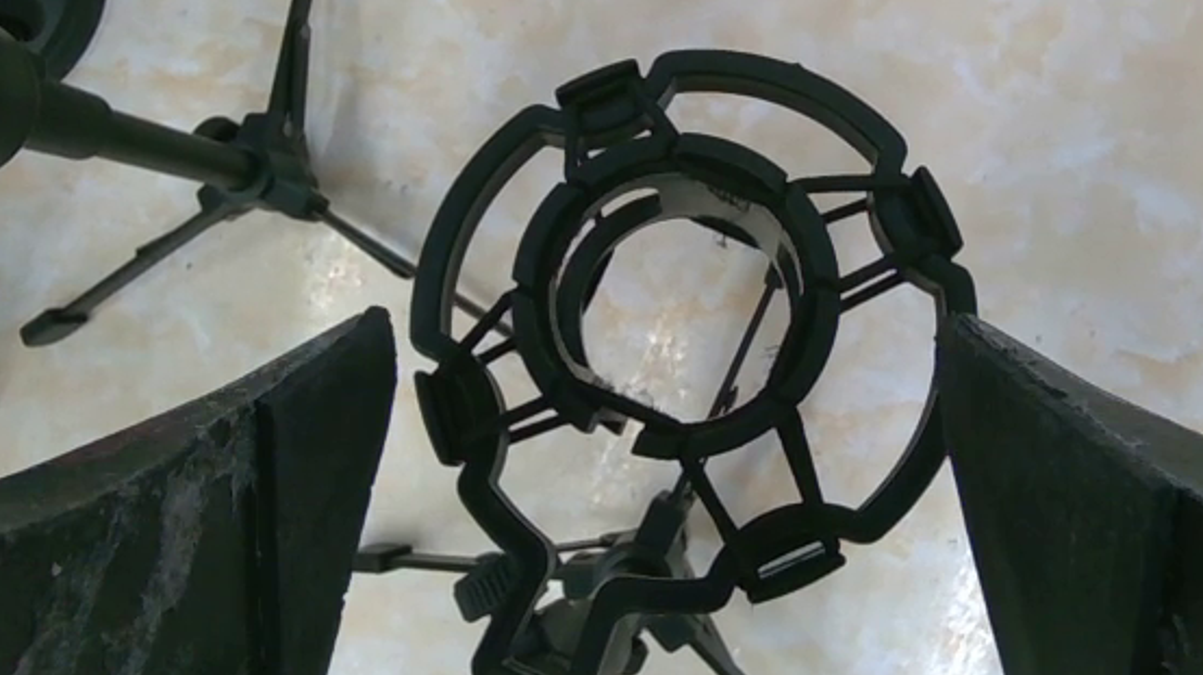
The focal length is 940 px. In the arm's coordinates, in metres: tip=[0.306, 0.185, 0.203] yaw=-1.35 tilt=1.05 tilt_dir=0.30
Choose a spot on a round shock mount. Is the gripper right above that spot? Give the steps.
Round shock mount: pixel (704, 181)
Where the gripper would land: (744, 356)
Offset right in the image: about 0.003 m
Offset up in the image: about 0.029 m
Image right, in the arm's axes = (cos(yaw), sin(yaw)) = (cos(-1.35), sin(-1.35)) = (0.219, -0.976)
Image up, in the arm's axes = (-sin(yaw), cos(yaw)) = (0.976, 0.219)
Move = offset right * image right + offset up * image up = 0.003 * (0.219, -0.976) + 0.029 * (0.976, 0.219) = (0.029, 0.003) m
New position = tip + move = (0.306, 0.185) + (0.029, 0.003) = (0.335, 0.188) m
Length of the move = sqrt(0.029^2 + 0.003^2) = 0.029 m
Lined up (within 0.02 m)? 0.029 >= 0.02, so no
